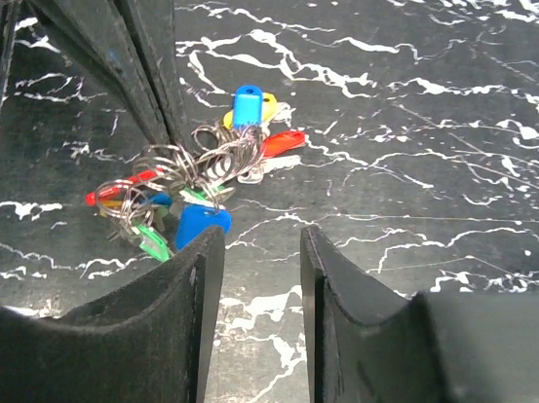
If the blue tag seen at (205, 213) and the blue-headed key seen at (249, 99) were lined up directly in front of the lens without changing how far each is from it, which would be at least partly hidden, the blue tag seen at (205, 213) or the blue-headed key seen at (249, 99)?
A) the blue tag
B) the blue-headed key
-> B
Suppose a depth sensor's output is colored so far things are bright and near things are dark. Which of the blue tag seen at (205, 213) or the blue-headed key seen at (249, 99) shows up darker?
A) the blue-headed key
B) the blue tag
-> B
